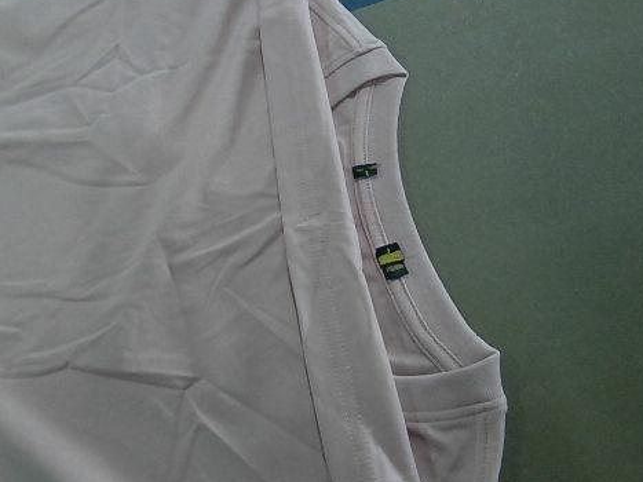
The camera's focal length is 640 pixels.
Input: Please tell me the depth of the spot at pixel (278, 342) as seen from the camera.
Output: 30.9 centimetres
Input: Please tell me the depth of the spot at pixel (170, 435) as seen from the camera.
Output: 30.4 centimetres
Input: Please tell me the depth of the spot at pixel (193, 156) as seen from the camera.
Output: 35.0 centimetres
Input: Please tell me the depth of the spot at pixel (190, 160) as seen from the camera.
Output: 35.0 centimetres
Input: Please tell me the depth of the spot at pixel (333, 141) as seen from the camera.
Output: 33.4 centimetres
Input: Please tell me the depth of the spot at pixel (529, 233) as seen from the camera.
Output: 30.4 centimetres
